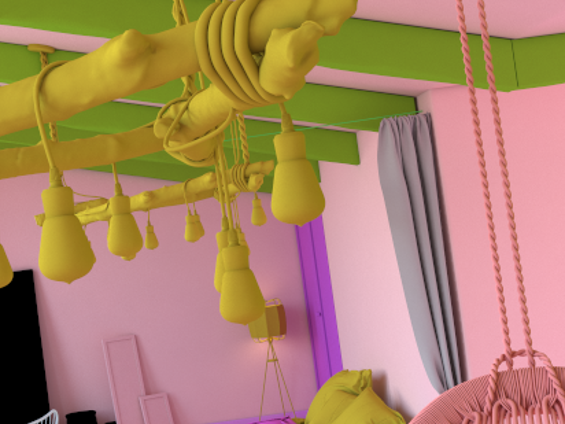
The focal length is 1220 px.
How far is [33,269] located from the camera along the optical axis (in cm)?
1410

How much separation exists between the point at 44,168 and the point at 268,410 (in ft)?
37.6

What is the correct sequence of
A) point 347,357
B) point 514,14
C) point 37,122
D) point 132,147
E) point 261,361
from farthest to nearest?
point 261,361 > point 347,357 > point 514,14 > point 132,147 > point 37,122

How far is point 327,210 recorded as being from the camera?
12687mm

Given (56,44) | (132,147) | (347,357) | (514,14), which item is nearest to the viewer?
(132,147)

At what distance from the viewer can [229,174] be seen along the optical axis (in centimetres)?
772

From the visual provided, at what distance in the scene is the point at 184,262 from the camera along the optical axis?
14.4 m

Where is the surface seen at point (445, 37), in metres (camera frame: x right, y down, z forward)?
(0.89, -0.97, 6.99)

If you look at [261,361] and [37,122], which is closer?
[37,122]

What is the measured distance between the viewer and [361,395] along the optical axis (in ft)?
34.9

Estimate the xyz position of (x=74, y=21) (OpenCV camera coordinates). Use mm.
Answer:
(-1144, -1053, 6669)

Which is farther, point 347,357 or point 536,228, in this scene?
point 347,357

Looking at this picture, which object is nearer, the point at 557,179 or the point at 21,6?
the point at 21,6

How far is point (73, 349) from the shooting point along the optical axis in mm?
14111

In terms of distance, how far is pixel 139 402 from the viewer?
14.0 metres

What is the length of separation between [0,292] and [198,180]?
685 cm

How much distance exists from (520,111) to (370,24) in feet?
7.34

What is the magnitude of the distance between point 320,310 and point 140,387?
230cm

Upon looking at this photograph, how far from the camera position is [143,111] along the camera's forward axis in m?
10.7

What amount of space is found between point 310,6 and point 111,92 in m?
0.39

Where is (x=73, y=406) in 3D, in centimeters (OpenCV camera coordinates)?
(-245, 229, 1407)

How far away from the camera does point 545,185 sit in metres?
8.80

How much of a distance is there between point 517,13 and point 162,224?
838 cm
